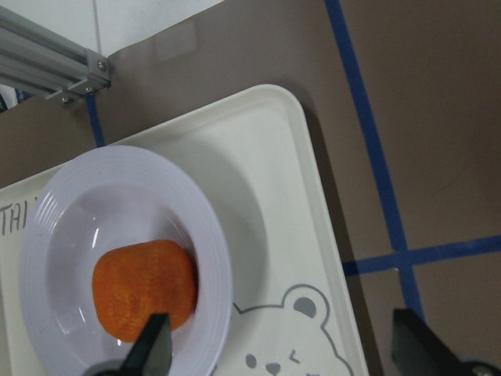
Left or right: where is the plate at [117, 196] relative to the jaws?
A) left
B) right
A
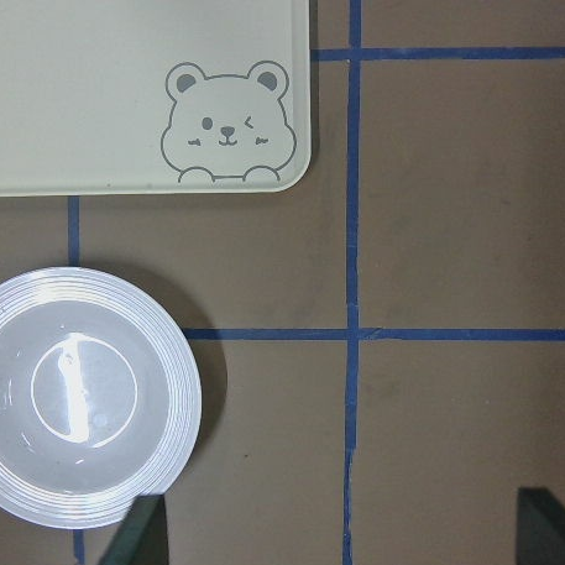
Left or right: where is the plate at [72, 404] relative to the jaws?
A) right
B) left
B
